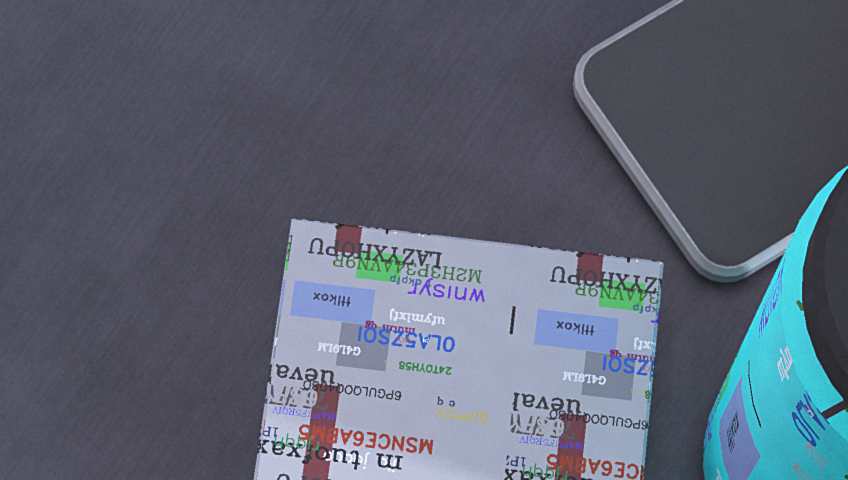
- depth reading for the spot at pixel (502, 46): 62.0 cm
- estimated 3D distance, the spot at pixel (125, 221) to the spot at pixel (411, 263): 7.7 cm
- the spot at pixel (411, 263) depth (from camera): 57.3 cm
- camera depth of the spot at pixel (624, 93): 60.7 cm
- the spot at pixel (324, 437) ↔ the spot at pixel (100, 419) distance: 6.1 cm
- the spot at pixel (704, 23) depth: 61.3 cm
